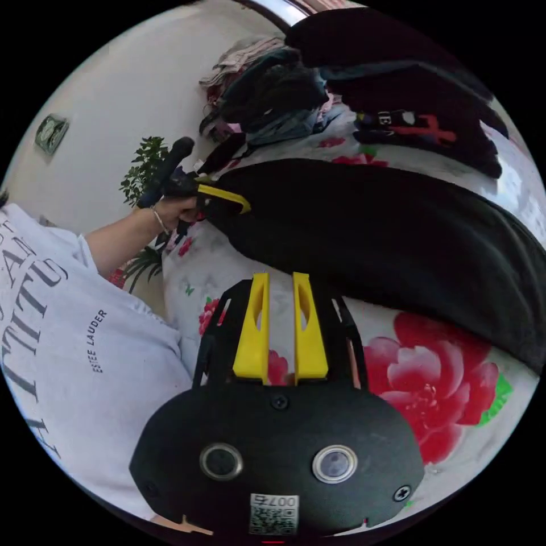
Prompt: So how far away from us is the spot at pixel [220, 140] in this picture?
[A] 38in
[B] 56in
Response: A

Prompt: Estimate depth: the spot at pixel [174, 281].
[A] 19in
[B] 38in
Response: A

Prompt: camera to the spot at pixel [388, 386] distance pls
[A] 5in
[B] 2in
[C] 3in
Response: A

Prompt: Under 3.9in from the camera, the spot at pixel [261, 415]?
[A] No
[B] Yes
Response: B

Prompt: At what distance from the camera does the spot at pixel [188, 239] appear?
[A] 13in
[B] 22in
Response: B

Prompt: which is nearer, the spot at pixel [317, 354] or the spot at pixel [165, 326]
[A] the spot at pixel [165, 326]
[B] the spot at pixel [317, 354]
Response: B

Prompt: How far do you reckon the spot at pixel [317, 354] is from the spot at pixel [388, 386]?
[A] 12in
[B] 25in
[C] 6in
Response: C

